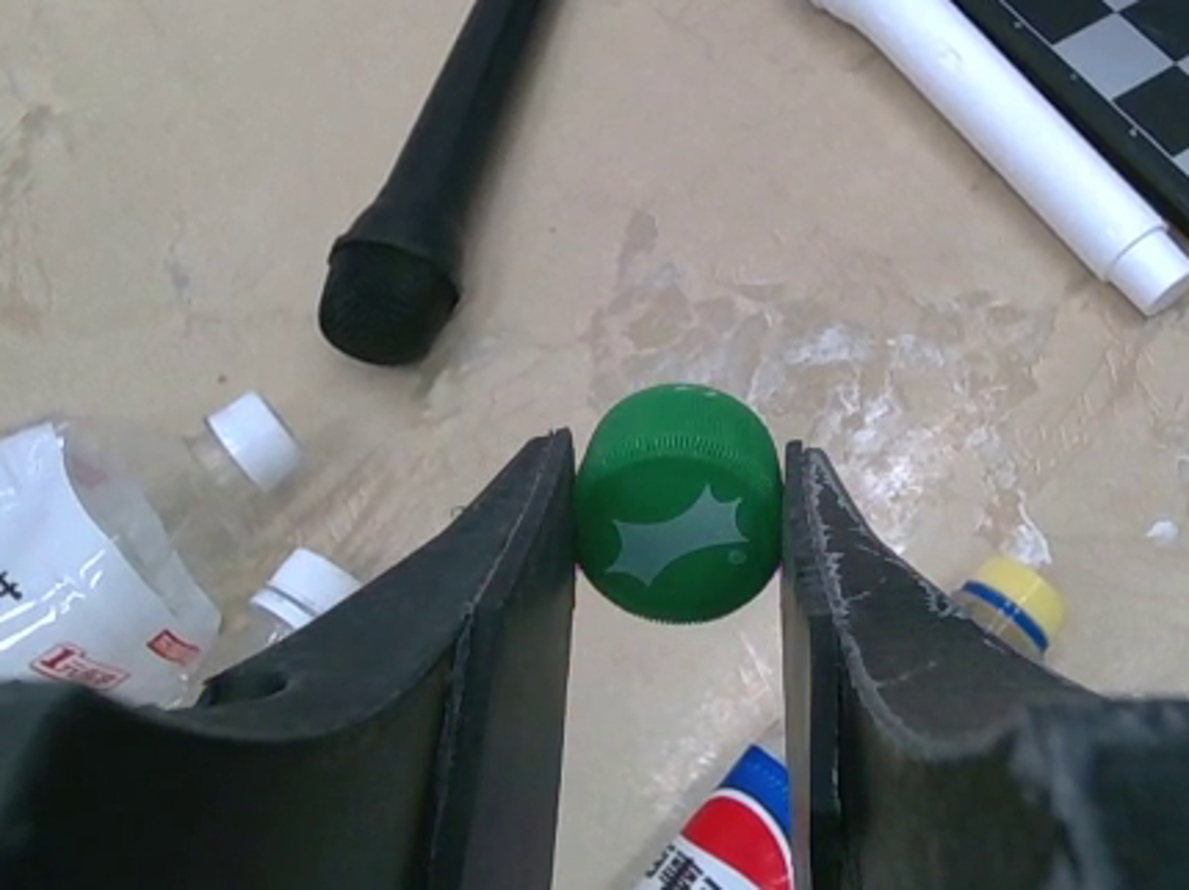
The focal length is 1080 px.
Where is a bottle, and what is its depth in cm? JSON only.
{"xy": [84, 556], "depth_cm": 29.8}
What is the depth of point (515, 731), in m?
0.091
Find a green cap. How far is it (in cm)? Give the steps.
Pixel: (678, 476)
Endpoints: (678, 385), (678, 623)
Size in pixels = 623 - 385 = 238 px
True size ≈ 3.1 cm
Depth = focal length * true size / size in pixels = 1080 * 3.1 / 238 = 14.1 cm
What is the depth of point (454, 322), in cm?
41.8
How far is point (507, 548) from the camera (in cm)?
10.3
